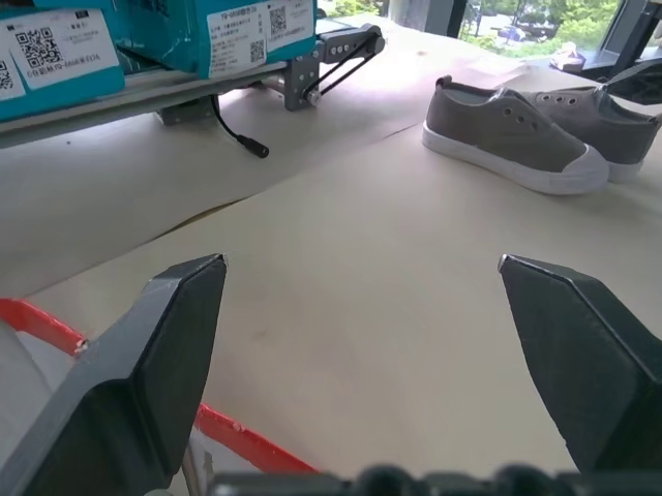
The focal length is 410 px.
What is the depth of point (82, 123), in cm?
31.2
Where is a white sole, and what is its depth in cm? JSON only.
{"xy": [584, 175], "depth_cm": 33.9}
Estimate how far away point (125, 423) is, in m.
0.063
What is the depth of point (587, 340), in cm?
7.2
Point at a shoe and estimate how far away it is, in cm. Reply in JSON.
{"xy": [492, 129], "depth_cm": 35.8}
